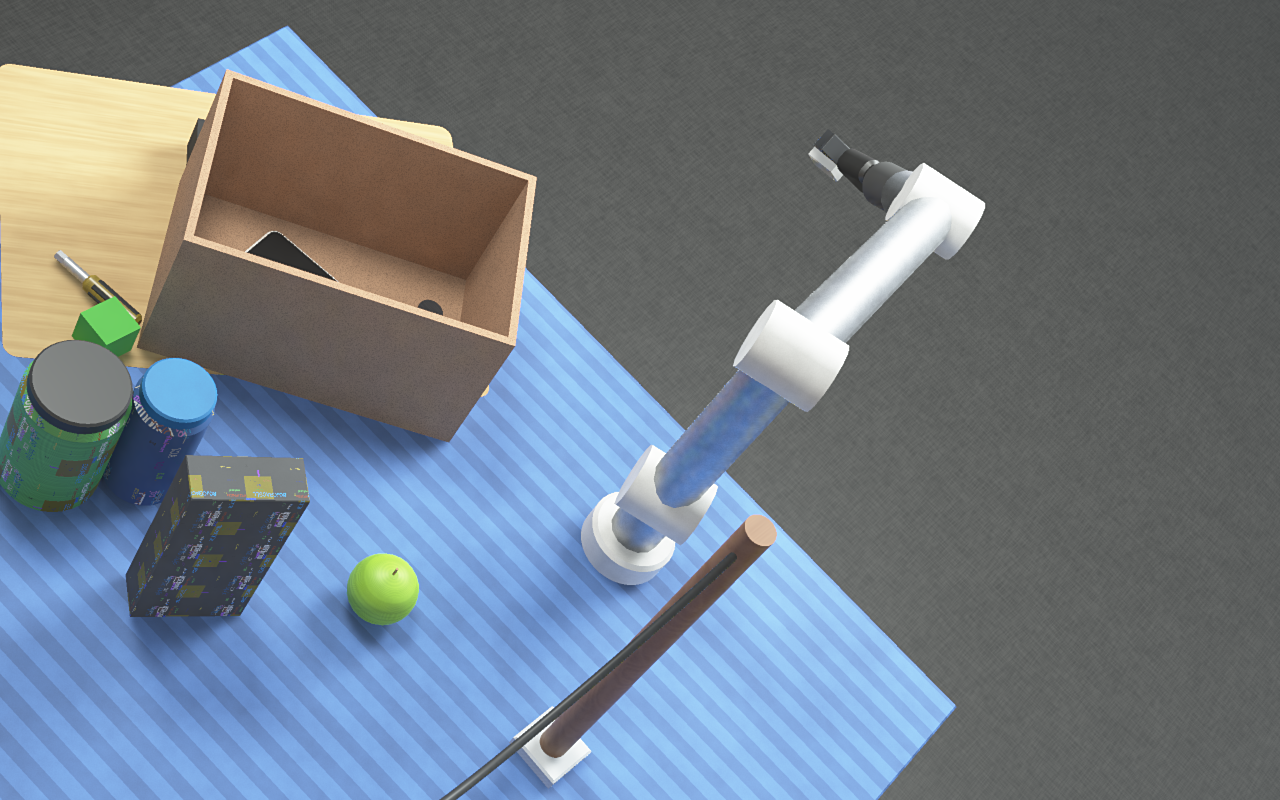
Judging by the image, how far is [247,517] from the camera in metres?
1.647

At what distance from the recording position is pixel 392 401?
1.938m

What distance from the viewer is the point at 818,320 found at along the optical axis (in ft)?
5.723

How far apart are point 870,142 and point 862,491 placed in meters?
0.735

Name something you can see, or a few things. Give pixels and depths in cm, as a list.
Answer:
- screwdriver (95, 285): 189.2 cm
- jar (161, 430): 171.6 cm

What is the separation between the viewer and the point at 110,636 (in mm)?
1740

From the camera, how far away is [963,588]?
3.222 metres

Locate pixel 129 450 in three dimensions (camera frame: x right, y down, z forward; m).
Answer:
(-0.424, 0.042, 1.753)

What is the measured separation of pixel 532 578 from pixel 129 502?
14.71 inches

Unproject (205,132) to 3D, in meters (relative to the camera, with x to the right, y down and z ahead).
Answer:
(-0.390, -0.240, 1.895)

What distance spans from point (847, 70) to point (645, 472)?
1.998 meters

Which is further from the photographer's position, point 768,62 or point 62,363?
point 768,62

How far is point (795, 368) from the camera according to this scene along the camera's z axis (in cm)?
170.3

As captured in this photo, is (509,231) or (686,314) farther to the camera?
(686,314)

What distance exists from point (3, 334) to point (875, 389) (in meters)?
1.783

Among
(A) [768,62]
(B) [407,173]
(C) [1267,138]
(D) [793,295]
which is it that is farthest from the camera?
(C) [1267,138]

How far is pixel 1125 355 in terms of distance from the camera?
12.014ft

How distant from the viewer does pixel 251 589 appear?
1.759m
